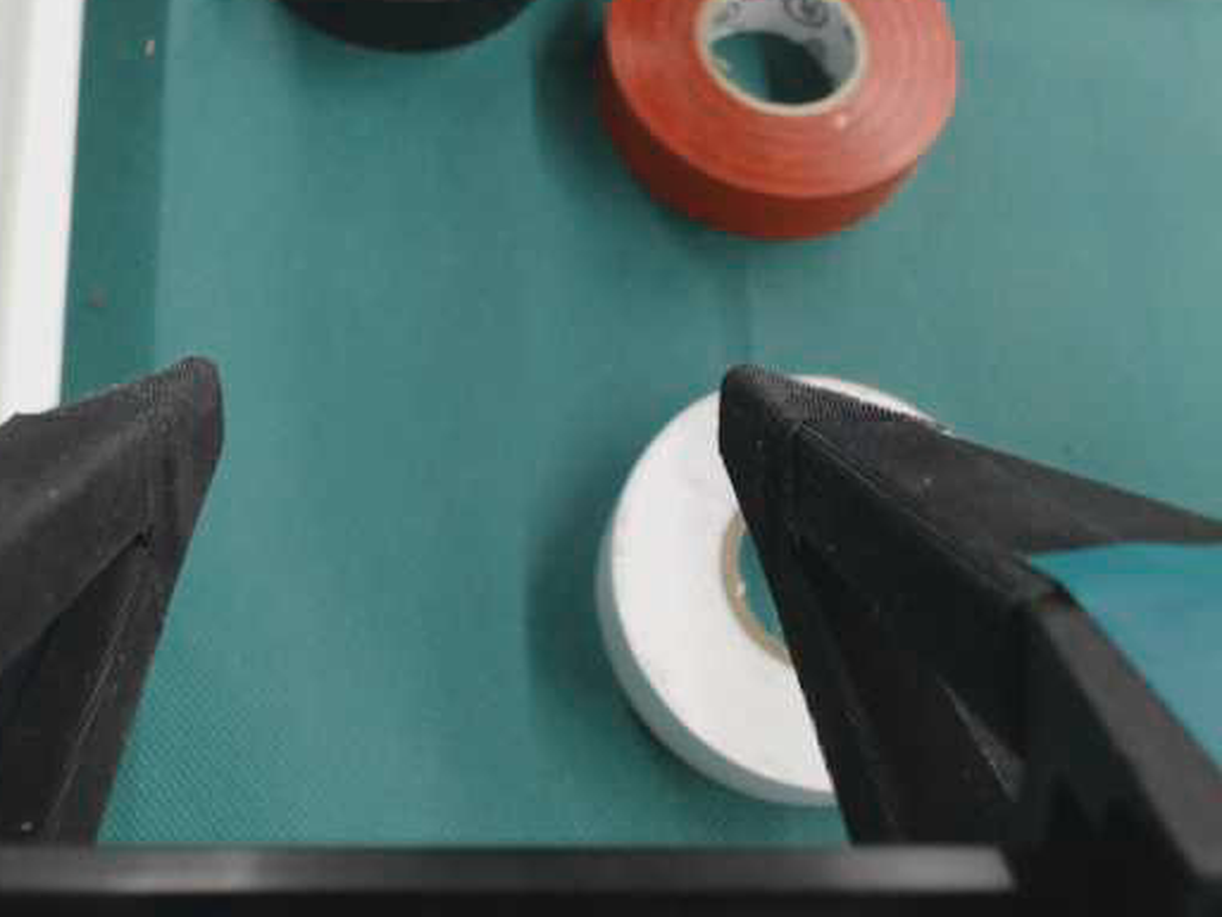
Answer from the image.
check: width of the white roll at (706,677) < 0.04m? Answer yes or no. yes
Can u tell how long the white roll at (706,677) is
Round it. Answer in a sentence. The physical length of the white roll at (706,677) comes to roughly 0.06m.
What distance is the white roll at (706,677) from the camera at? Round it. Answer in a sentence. The camera depth at the white roll at (706,677) is 0.26m.
